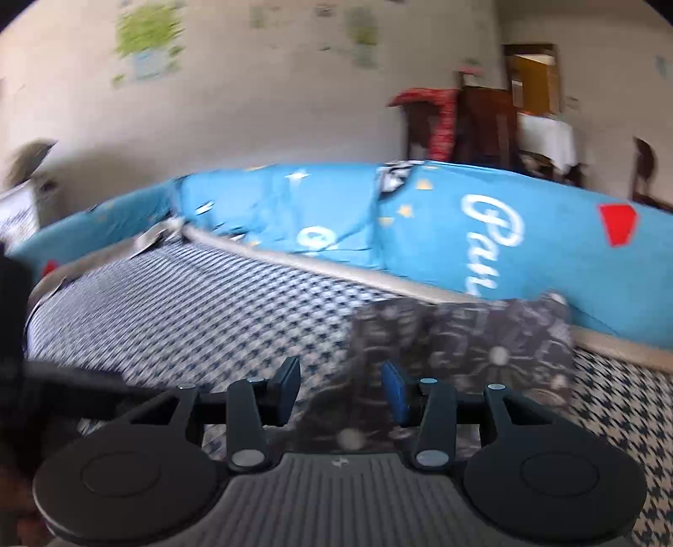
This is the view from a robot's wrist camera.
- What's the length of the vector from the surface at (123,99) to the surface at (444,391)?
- about 60.0 inches
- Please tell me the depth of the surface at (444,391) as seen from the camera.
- about 3.4 inches
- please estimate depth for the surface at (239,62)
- about 44.8 inches
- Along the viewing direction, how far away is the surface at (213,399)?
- about 3.2 inches
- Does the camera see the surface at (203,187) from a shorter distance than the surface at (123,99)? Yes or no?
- yes
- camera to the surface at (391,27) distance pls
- about 58.3 inches
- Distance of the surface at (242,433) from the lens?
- about 2.5 inches
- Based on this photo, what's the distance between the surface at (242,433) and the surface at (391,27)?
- about 90.4 inches
